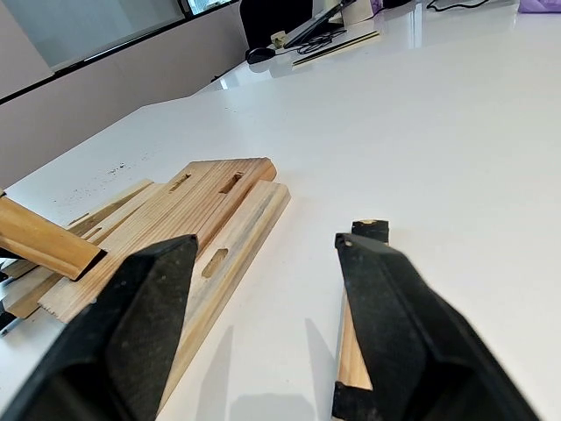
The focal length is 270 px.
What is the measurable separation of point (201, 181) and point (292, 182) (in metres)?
0.098

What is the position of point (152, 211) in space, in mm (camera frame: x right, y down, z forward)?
(-129, -14, 277)

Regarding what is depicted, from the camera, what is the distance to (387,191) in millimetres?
227

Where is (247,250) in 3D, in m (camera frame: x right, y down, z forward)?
(-0.022, 0.019, 0.205)

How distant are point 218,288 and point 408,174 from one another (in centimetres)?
18.5

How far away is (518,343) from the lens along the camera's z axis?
0.119 metres

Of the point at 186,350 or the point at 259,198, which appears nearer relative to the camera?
the point at 186,350

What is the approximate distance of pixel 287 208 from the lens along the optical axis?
0.842 feet

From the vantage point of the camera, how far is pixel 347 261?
0.094 meters

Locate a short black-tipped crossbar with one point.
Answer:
(358,352)

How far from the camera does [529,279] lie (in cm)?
14.0

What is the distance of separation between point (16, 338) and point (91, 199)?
260mm

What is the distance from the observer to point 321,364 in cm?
14.1

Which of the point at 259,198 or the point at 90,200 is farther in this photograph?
the point at 90,200

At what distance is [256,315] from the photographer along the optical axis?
17.8 centimetres

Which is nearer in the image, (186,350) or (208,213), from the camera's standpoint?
(186,350)

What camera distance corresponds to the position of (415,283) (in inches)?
2.50

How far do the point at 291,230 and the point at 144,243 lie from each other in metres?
0.131
